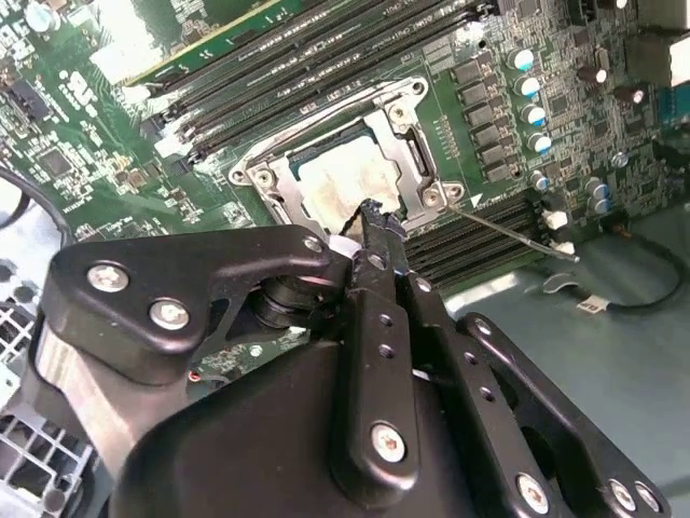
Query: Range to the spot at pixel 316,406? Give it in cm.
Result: 7.1
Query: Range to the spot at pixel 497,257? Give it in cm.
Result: 24.0
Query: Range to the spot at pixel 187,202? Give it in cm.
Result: 21.5
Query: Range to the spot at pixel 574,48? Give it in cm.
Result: 18.7
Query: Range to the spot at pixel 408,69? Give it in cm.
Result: 18.8
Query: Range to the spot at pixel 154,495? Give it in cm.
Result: 4.9
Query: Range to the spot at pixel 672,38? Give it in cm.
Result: 16.4
